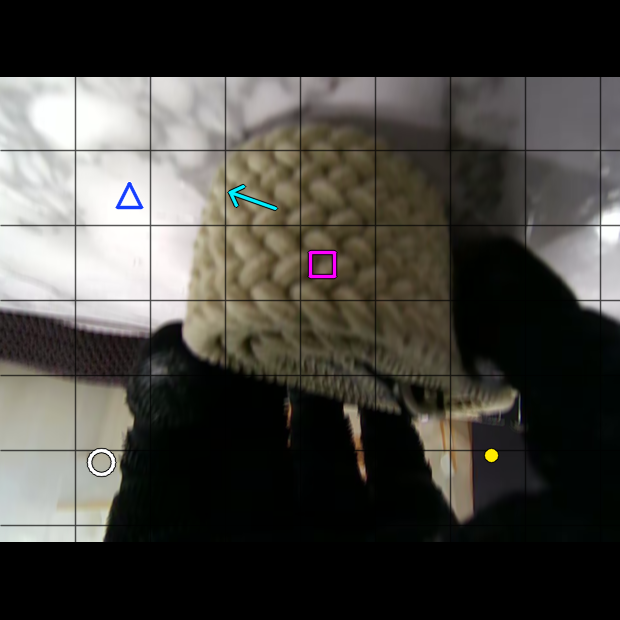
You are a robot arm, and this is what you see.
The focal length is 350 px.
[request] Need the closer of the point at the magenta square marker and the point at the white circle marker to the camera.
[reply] the point at the magenta square marker
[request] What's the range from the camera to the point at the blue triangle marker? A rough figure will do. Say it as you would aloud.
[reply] eighty-two millimetres
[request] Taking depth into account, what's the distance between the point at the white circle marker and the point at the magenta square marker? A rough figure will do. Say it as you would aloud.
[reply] five hundred forty-three millimetres
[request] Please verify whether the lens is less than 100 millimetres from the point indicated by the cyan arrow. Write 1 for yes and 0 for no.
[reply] 1
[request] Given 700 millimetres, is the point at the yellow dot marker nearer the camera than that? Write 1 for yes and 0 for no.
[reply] 1
